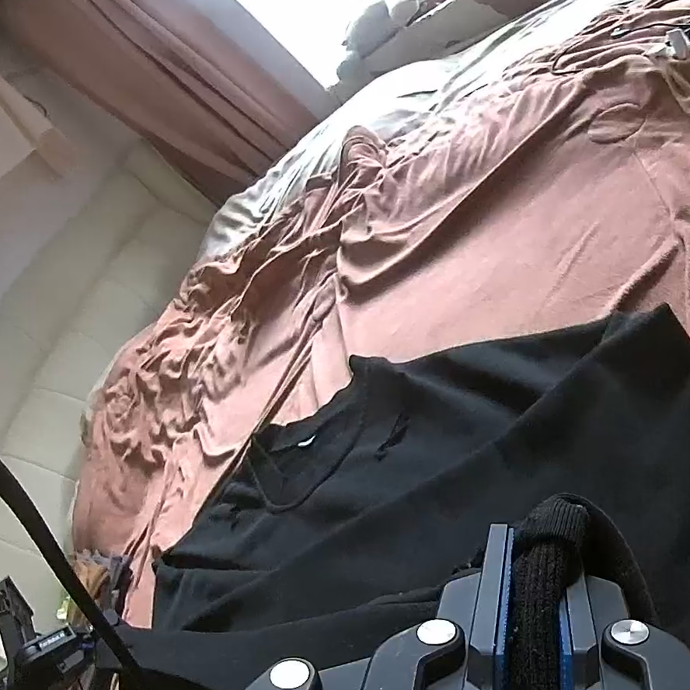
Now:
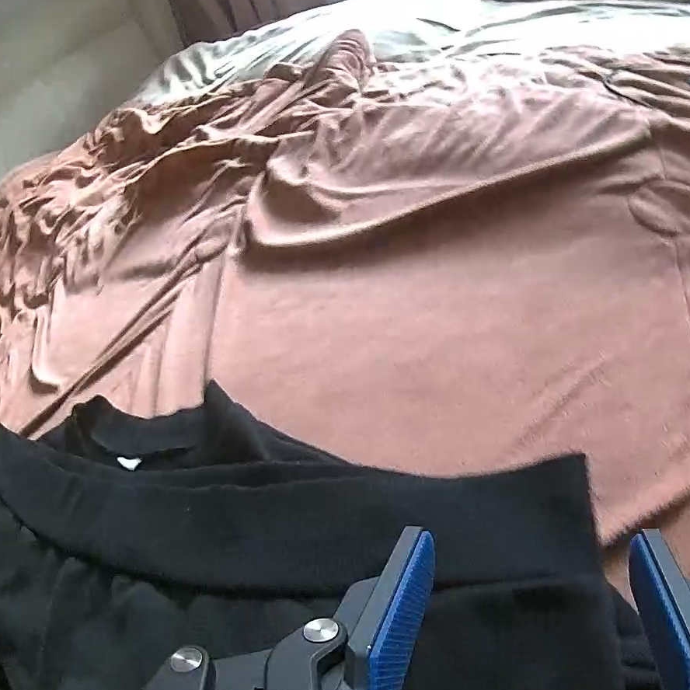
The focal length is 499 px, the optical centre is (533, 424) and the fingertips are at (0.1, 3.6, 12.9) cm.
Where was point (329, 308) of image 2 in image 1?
[421, 289]
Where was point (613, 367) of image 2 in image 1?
[602, 224]
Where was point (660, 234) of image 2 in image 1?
[615, 141]
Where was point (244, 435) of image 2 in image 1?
[386, 369]
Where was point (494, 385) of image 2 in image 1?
[532, 268]
